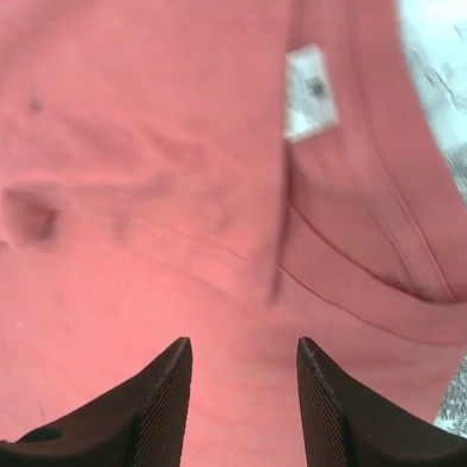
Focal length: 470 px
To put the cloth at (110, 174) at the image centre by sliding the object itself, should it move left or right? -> right
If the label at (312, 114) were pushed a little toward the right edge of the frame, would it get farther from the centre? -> yes
